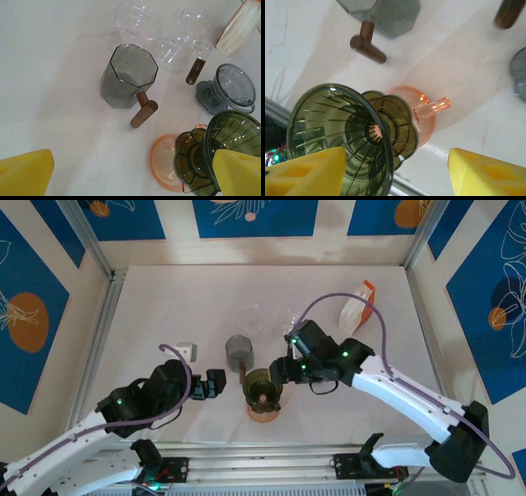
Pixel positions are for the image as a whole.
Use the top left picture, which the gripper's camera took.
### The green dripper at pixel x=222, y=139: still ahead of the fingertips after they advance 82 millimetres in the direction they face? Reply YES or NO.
YES.

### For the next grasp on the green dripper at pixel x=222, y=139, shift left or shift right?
Right.

